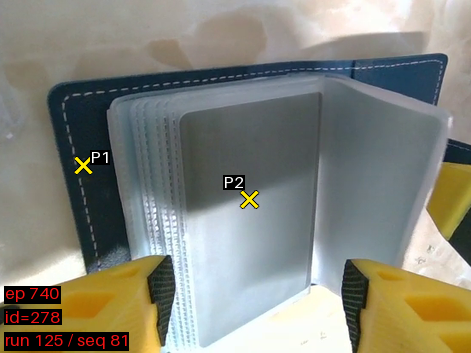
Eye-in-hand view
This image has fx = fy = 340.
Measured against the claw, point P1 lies left.
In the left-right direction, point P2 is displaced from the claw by 0.3 centimeters left.
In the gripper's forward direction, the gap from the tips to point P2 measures 2.5 centimeters.
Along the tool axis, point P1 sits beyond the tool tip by 1.2 centimeters.
